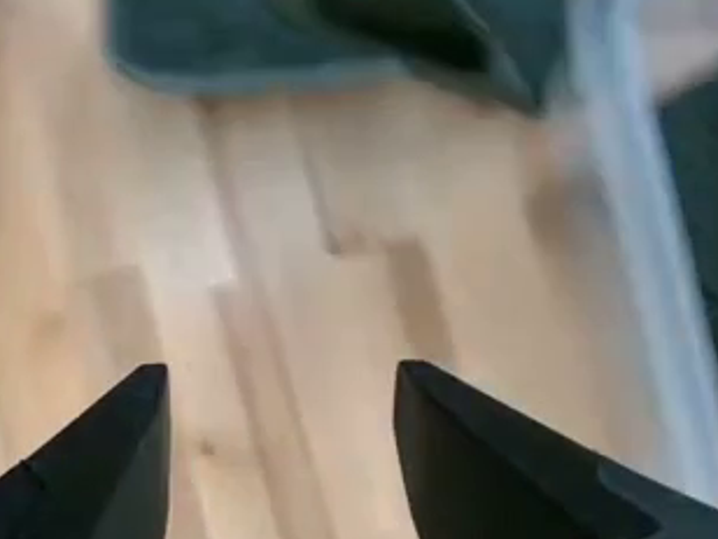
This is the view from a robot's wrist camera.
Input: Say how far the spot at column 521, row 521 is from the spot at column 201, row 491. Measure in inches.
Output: 12.0 in.
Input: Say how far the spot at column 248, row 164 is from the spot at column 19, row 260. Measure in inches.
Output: 4.8 in.
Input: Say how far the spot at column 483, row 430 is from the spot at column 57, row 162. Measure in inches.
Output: 12.5 in.
